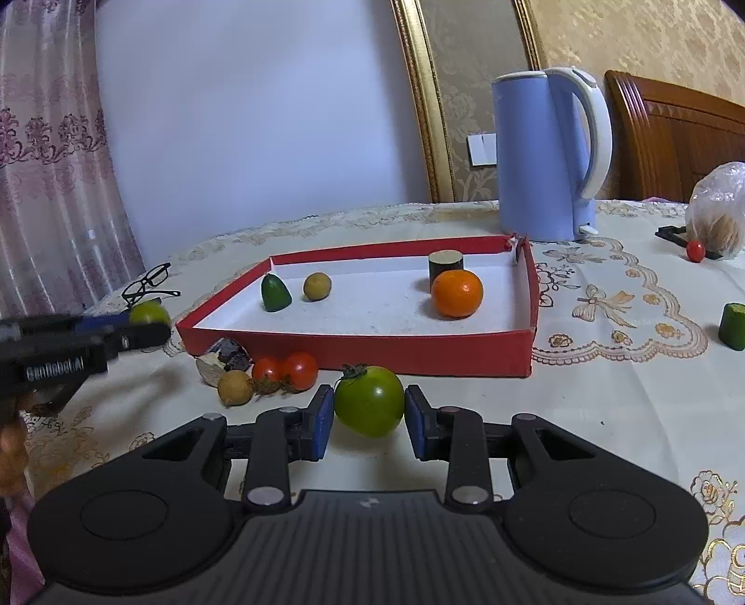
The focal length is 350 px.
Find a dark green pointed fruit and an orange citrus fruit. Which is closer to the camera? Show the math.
Dark green pointed fruit: pixel (275, 295), depth ≈ 36.4 cm
Orange citrus fruit: pixel (456, 292), depth ≈ 27.3 cm
Comparison: 27.3 < 36.4
Closer: orange citrus fruit
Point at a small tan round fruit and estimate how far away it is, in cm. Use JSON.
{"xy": [233, 387], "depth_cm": 23.0}
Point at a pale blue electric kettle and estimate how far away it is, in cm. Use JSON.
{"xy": [552, 179], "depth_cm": 37.5}
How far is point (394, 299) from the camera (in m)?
0.341
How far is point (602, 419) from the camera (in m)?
0.155
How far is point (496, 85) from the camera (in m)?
0.379
